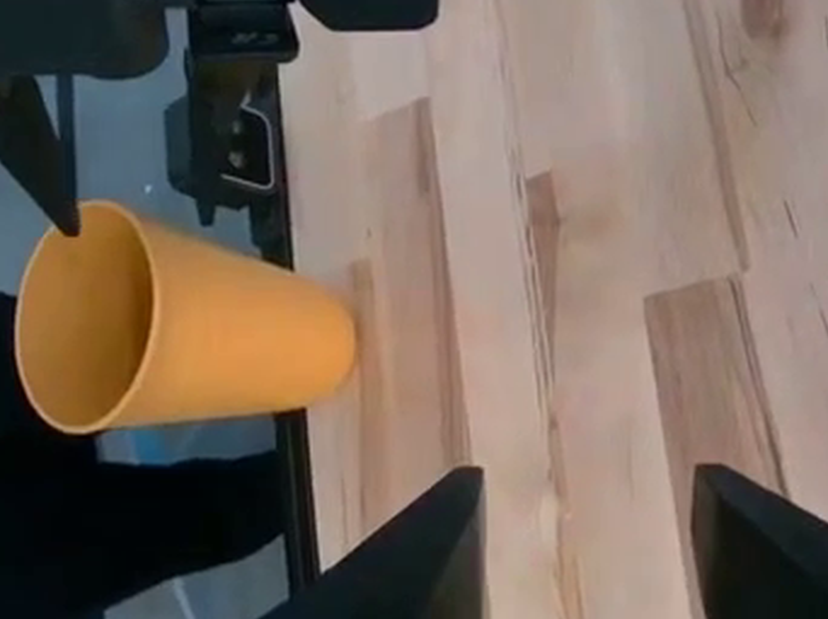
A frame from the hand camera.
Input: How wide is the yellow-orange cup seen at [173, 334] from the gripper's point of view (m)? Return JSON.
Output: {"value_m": 0.072}
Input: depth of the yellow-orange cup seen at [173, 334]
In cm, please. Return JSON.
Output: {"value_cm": 27.5}
